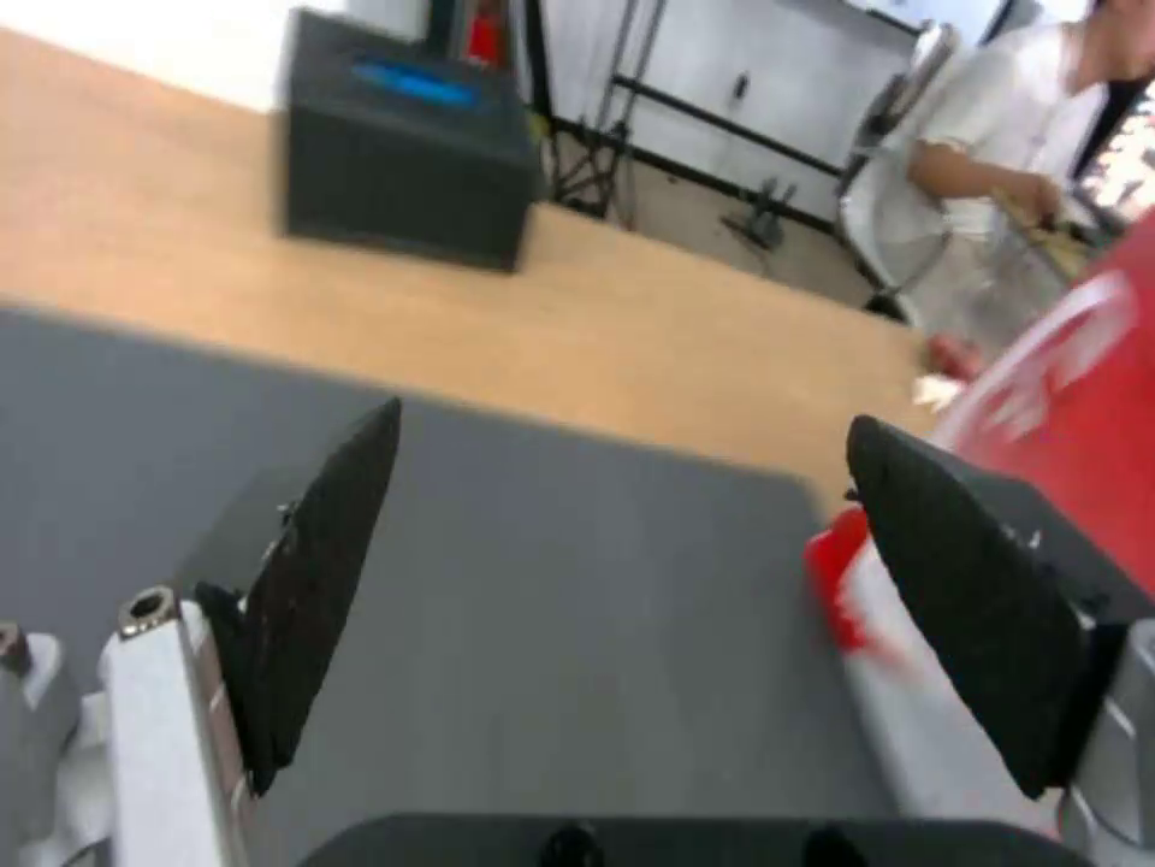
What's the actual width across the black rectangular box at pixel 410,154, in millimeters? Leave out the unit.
193
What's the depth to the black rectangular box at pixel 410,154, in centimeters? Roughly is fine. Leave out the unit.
45
